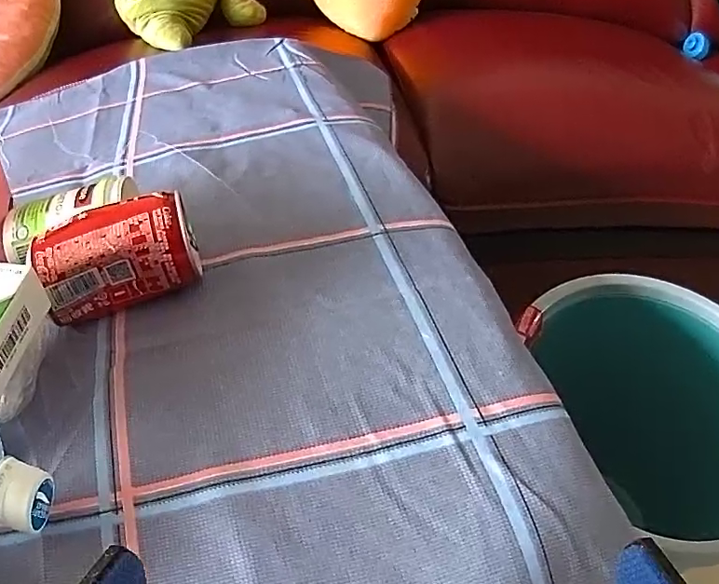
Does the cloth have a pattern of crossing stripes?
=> Yes, it does.
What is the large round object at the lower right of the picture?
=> It is a bin with a teal inside and a pale rim.
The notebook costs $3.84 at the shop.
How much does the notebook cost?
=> The notebook costs $3.84.
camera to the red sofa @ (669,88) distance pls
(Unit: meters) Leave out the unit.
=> 0.736
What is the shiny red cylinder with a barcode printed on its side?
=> It is a drink can lying on its side.
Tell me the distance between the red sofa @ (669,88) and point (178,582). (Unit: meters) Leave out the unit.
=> 0.871
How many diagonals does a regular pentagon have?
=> A regular pentagon has five diagonals.
